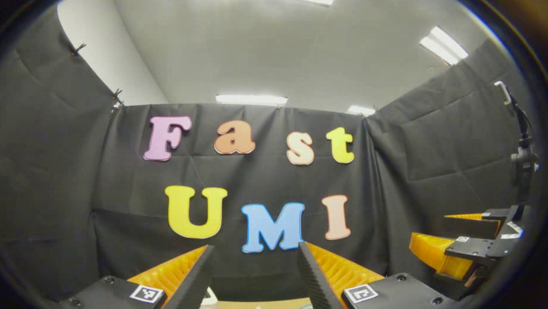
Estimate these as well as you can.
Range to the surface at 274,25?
1.80 meters
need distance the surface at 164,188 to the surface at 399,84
3.79 meters
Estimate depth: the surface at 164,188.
0.97 meters
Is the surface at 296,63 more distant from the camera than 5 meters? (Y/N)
N
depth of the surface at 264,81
2.85 meters
